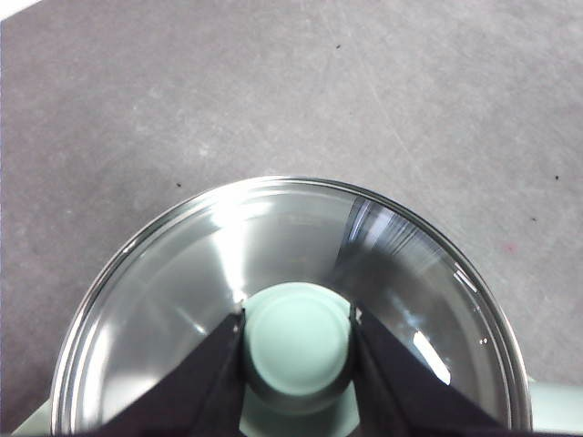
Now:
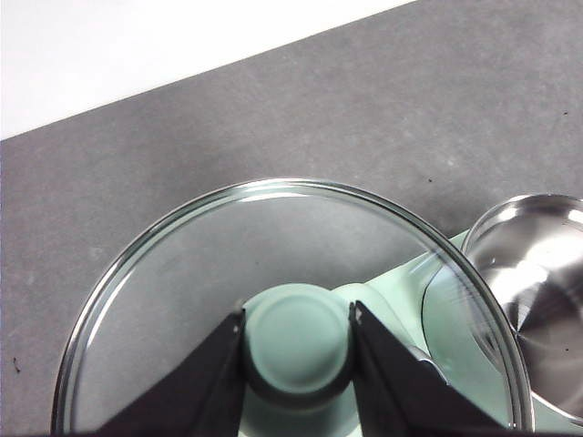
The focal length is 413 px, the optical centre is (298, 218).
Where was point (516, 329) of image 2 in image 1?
hidden
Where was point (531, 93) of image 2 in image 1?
[293, 33]
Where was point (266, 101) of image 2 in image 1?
out of view
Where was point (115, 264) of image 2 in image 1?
moved
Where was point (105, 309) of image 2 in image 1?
moved
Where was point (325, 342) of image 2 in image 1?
moved
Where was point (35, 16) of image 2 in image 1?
out of view
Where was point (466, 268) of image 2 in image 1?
moved
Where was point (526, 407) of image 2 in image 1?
moved
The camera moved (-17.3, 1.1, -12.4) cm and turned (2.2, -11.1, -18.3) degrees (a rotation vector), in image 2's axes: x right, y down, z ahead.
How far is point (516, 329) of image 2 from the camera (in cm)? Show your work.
Same point in image 1: hidden, so can't triangulate
Depth by eye ~ 35.1 cm
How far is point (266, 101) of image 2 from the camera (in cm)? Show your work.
Same point in image 1: out of view, so can't triangulate
Depth by eye ~ 54.3 cm
